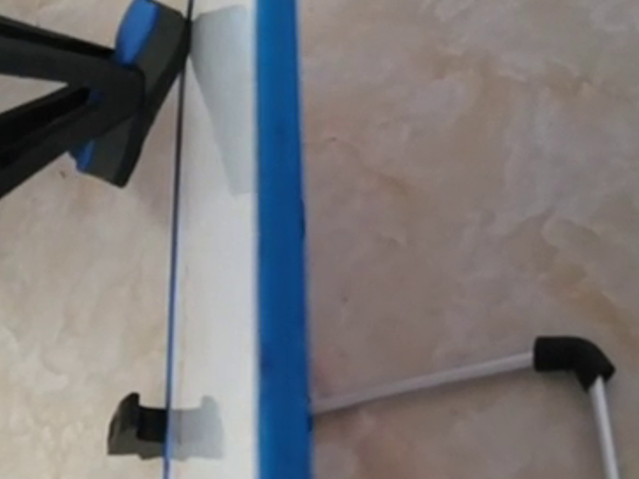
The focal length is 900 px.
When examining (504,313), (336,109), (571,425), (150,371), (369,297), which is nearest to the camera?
(571,425)

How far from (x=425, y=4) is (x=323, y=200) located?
0.102 meters

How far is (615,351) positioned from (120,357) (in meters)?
0.192

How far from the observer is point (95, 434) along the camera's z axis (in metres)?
0.338

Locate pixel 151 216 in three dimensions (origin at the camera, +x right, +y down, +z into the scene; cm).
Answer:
(-7.3, -1.0, 38.7)

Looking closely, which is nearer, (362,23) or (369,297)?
(369,297)

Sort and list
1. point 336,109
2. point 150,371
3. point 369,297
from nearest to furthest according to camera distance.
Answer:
point 369,297 < point 150,371 < point 336,109

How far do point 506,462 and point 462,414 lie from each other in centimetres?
2.2

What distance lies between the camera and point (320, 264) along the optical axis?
332 mm

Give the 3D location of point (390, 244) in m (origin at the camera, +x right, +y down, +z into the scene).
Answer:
(0.026, 0.002, 0.323)

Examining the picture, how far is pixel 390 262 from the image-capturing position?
319mm

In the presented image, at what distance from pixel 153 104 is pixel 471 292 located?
0.136 m

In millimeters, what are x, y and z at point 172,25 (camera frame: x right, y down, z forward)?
(-53, -78, 321)

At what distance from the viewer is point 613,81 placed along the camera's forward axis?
31.6cm

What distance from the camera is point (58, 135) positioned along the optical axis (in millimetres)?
315

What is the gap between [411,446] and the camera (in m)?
0.278

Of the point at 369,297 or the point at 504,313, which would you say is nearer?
the point at 504,313

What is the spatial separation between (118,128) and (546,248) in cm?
16.0

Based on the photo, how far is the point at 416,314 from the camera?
0.303 meters

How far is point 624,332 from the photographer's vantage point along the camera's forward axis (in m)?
0.266

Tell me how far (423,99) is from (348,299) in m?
0.089

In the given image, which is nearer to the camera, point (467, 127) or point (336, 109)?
point (467, 127)

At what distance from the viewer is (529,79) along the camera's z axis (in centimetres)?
33.4
